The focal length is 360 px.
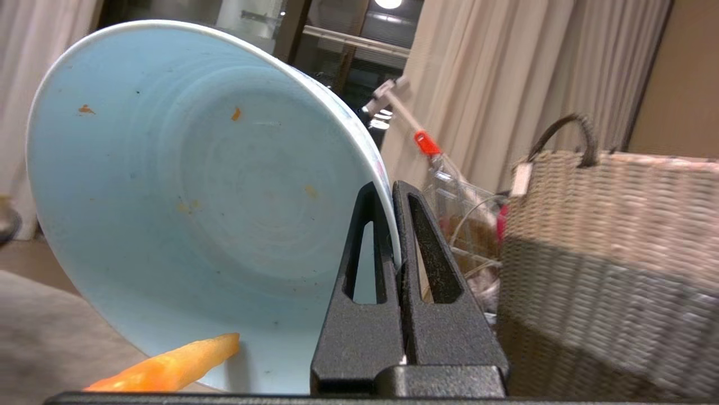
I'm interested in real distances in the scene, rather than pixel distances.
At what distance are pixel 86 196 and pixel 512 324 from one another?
56.4 centimetres

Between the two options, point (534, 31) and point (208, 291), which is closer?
point (208, 291)

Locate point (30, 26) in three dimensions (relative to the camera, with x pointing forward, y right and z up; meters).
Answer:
(1.655, -1.526, 0.827)

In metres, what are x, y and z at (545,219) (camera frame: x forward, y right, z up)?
(0.528, 0.269, -0.021)

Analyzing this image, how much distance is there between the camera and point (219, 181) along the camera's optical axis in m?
0.17

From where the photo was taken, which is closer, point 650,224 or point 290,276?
point 290,276

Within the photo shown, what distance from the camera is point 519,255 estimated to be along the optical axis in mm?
560

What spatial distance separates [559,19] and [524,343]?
1.63m

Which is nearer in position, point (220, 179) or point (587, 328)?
point (220, 179)

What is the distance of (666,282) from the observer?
16.93 inches

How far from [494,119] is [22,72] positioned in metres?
2.19

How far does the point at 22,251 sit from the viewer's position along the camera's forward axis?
1.69 m

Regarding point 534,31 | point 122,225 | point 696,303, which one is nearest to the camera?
point 122,225

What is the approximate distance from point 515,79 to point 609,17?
50.0 cm

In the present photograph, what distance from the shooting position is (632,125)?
5.529 feet

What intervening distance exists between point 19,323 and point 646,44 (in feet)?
8.89

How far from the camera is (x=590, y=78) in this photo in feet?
5.37

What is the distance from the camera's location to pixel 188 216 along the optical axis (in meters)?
0.17

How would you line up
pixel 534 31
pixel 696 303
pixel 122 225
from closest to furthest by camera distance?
pixel 122 225 < pixel 696 303 < pixel 534 31

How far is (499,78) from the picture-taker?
5.386 ft

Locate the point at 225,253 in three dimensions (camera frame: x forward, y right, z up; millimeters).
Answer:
(185, -70, -25)

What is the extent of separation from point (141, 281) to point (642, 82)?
7.103 feet

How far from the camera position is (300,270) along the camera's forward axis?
0.19 m
